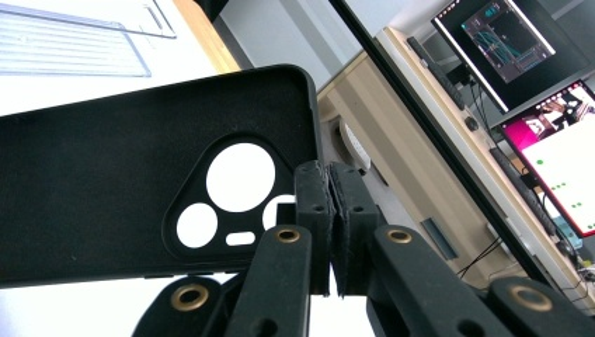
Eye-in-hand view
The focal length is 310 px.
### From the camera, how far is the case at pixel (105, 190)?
The camera is 4.4 in from the case at pixel (105, 190).

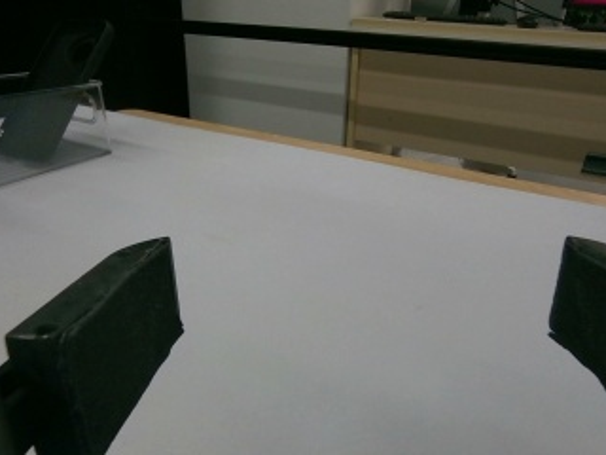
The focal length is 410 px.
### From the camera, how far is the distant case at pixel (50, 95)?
The camera is 14.9 in from the distant case at pixel (50, 95).

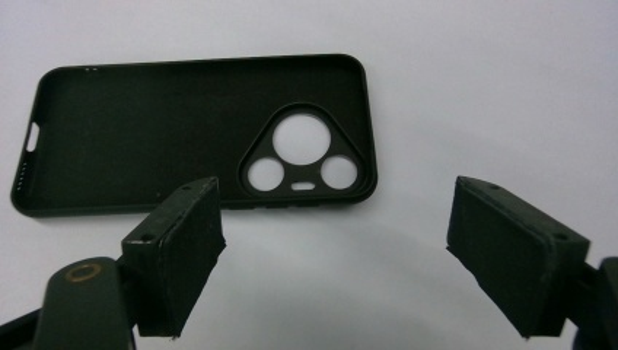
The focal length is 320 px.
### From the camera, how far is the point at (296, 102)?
The camera is 6.5 in from the point at (296, 102).

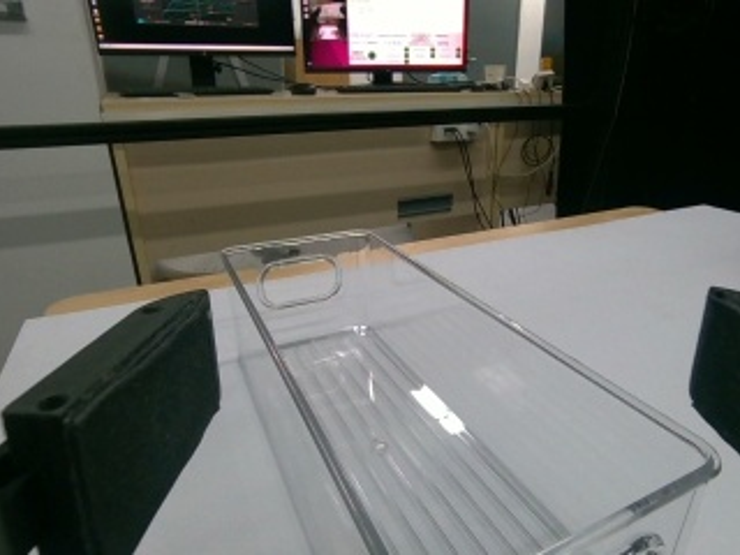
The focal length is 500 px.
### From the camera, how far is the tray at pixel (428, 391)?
The camera is 11.5 in from the tray at pixel (428, 391).

